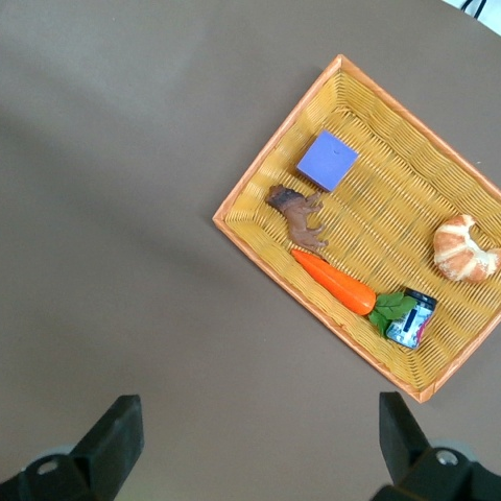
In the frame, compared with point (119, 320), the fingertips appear lower.
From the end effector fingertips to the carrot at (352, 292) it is 16.7 inches.
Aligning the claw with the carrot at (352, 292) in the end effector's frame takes 4.2 inches to the right and 1.8 inches down.
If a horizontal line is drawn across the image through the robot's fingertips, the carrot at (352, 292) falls above it.
